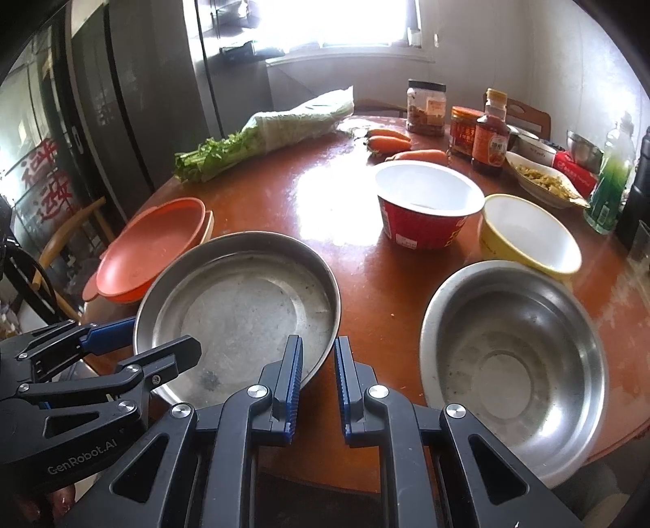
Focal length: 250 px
The depth of the steel bowl at (512, 366) is 12.9 cm.
From the steel bowl at (512, 366) to the spot at pixel (441, 300) it is 8.4 cm.
Relative to the spot at pixel (441, 300), the spot at pixel (332, 193) is further back by 17.3 cm.
The camera depth at the red bowl at (427, 211) is 16.6 cm.
The distance of the red bowl at (427, 211) from the spot at pixel (526, 336) is about 12.0 cm.
The range from the camera to the spot at pixel (288, 229) is 25.4 cm.
The spot at pixel (384, 423) appears at a camera distance of 6.7 cm.
The distance from the spot at pixel (170, 135) to the spot at pixel (332, 193) is 94.5 cm.
